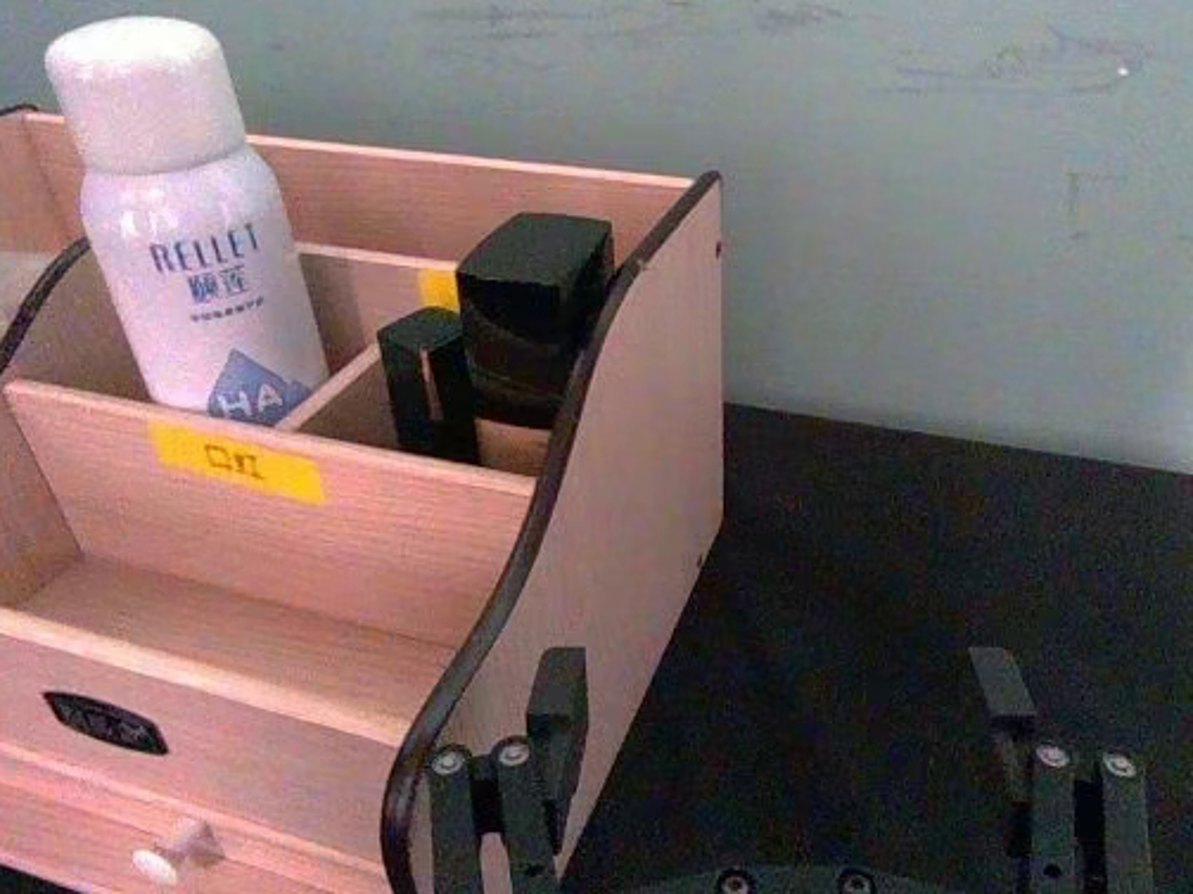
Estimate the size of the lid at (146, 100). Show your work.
Physical size ≈ 3.5 cm
Opposite edges: (122, 17), (166, 170)
Apparent size = √((166 − 122)² + (170 − 17)²) = 159 px
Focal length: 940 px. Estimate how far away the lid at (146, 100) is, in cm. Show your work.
Depth = focal length × physical size ÷ apparent size = 940 × 3.5 ÷ 159 = 20.7 cm
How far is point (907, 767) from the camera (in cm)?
26.3
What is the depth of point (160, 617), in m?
0.258
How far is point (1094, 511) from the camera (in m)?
0.357
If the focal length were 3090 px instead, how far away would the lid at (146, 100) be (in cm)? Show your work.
Depth = focal length × physical size ÷ apparent size = 3090 × 3.5 ÷ 159 = 68.0 cm
